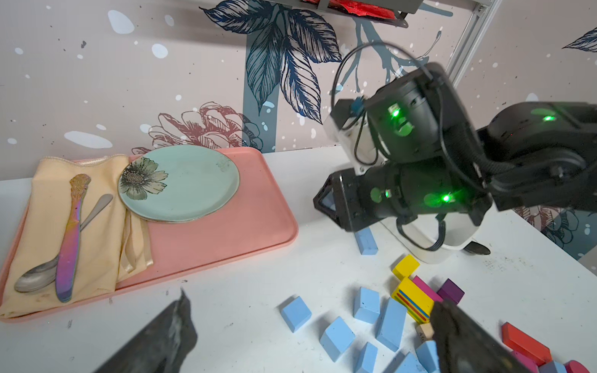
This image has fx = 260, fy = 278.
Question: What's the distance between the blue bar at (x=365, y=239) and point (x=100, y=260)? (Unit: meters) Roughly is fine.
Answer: 0.40

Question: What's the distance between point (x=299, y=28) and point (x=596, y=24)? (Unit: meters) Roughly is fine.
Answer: 0.64

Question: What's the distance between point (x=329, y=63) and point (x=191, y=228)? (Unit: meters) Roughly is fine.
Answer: 0.45

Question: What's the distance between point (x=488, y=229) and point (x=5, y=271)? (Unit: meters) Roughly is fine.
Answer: 0.83

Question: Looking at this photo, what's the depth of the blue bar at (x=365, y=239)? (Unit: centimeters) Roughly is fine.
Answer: 47

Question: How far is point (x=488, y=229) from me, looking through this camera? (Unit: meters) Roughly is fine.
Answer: 0.59

